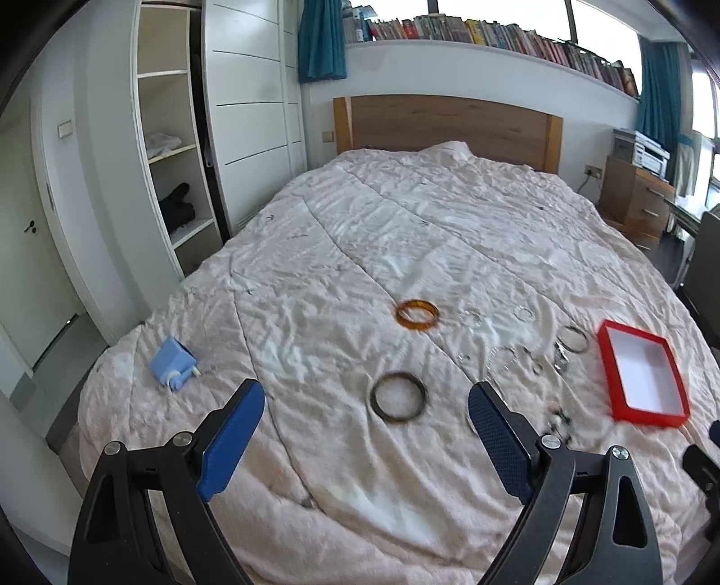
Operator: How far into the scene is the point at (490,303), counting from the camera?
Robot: 48.8 cm.
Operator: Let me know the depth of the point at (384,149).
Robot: Looks like 166.2 cm.
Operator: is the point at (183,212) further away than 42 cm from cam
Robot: yes
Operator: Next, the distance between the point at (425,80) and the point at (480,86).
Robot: Best guess: 36.4 cm.
